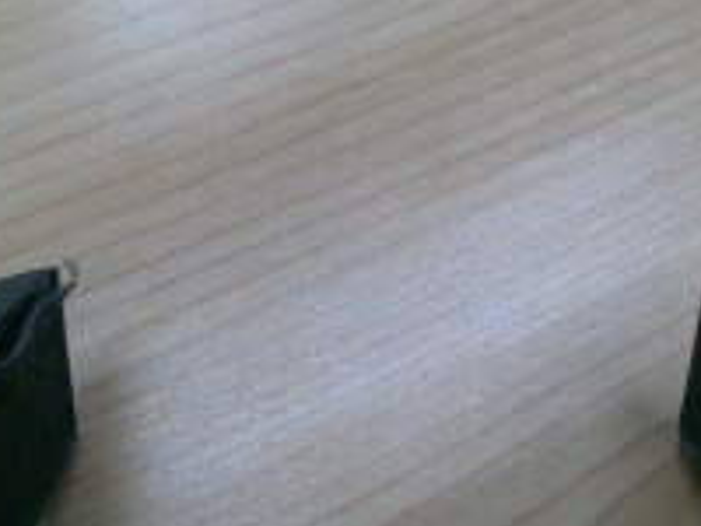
| depth reading for point (x=5, y=5) | 13.9 centimeters |
| depth of point (x=548, y=352) | 11.2 centimeters |
| point (x=383, y=366) or point (x=583, y=57) in front | Point (x=383, y=366) |
| depth of point (x=664, y=117) | 13.4 centimeters |
| point (x=26, y=47) observed depth | 13.5 centimeters |
| point (x=117, y=54) depth (from camera) | 13.5 centimeters |
| range point (x=5, y=5) to point (x=664, y=117) | 12.0 centimeters |
